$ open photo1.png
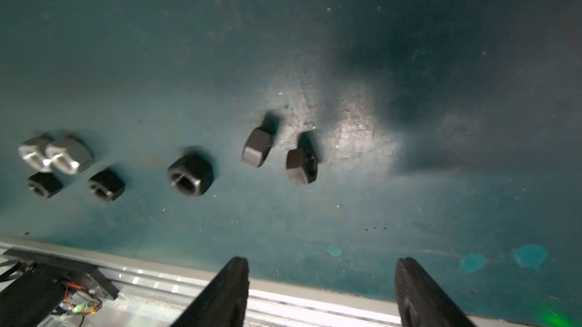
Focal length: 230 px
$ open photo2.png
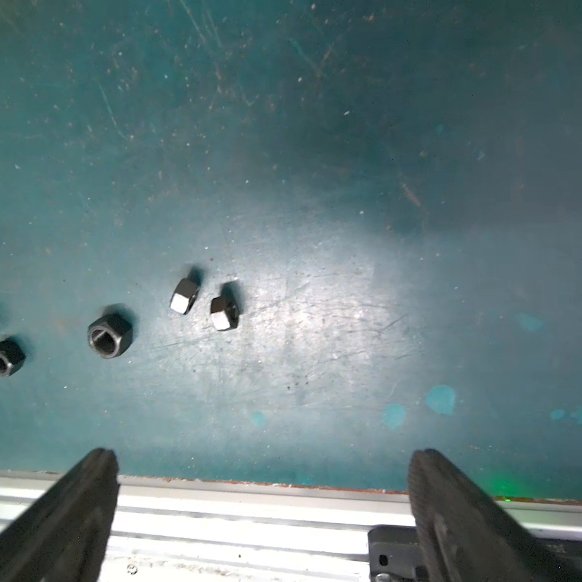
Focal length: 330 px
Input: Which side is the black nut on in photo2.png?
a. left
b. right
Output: a
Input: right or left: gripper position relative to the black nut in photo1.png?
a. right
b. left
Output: a
